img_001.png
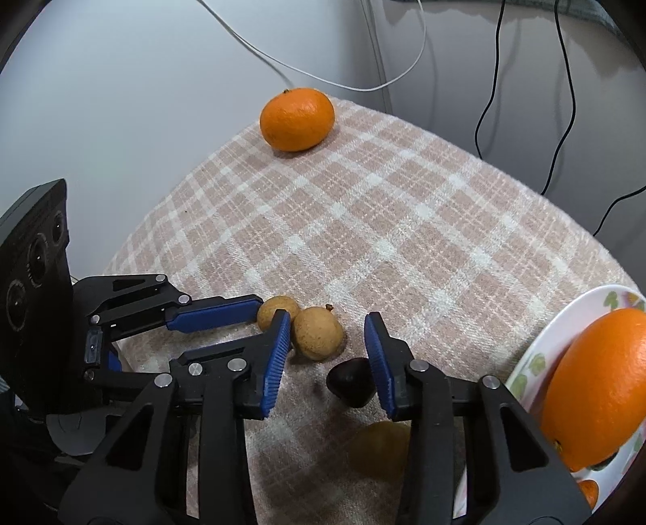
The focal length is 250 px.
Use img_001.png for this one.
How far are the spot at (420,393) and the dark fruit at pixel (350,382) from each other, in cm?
About 4.4cm.
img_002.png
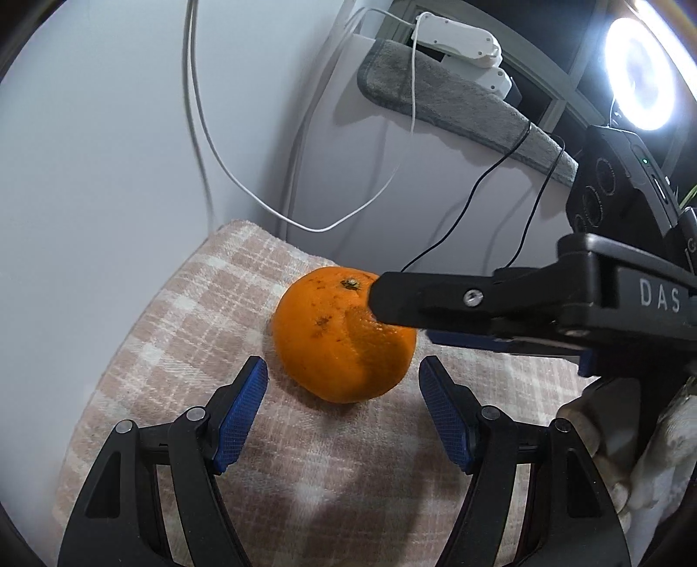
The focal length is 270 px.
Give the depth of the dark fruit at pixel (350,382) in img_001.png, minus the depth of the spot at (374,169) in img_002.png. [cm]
-21.3cm.
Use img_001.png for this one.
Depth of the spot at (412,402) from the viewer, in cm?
About 6.4cm.
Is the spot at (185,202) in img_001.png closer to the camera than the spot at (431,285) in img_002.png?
No.
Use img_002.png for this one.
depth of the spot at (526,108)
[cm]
About 70.4cm.
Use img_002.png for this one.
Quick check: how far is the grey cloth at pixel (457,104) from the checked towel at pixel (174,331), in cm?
About 34.0cm.
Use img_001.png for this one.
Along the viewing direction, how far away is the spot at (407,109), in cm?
About 39.1cm.
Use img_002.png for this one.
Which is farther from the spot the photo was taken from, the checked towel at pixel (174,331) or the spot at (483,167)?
The spot at (483,167).
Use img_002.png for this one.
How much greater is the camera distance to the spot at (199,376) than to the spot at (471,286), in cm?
About 4.9cm.
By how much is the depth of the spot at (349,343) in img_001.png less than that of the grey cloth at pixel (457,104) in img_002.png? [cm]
10.2cm.
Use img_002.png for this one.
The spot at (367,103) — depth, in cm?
About 25.6cm.
